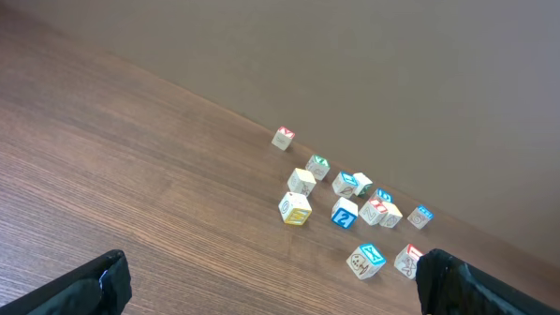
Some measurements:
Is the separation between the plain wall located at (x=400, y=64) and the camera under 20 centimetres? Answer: no
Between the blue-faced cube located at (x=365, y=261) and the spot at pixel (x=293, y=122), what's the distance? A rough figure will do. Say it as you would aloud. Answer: thirty-three centimetres
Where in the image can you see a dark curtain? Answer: not found
